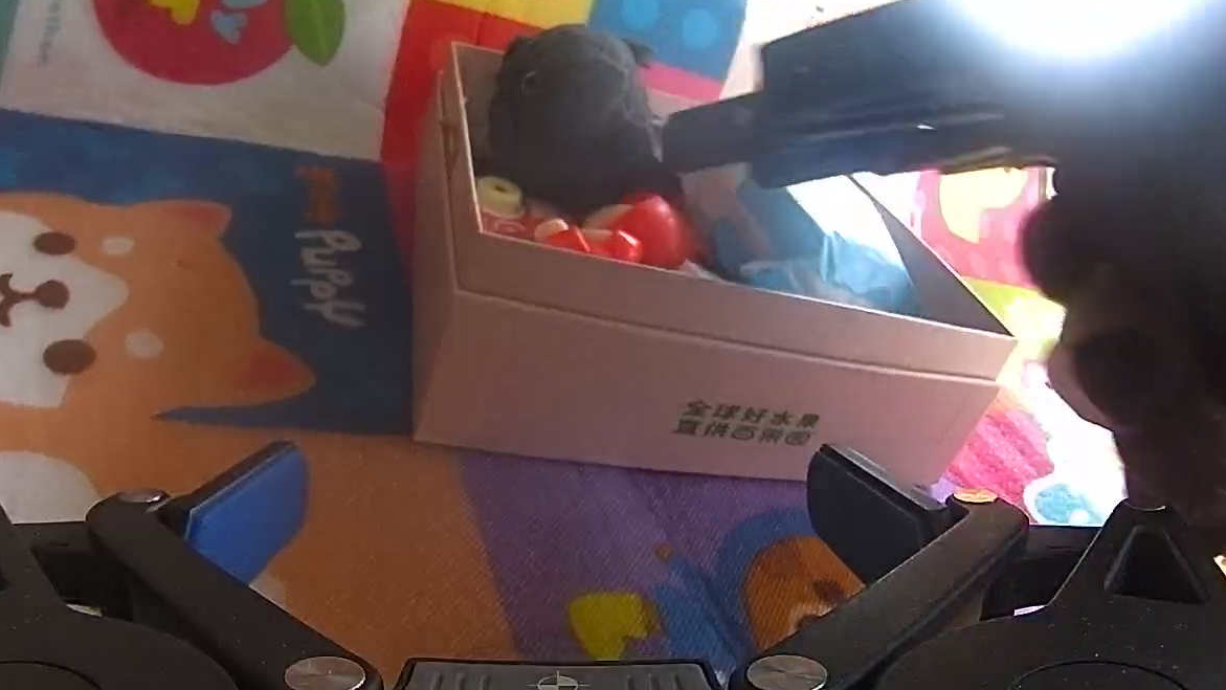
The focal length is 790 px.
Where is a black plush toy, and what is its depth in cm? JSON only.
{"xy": [572, 127], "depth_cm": 29.9}
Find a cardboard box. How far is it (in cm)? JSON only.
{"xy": [542, 350], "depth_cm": 20.6}
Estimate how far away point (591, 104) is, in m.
0.300
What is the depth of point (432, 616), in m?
0.168
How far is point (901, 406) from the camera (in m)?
0.238
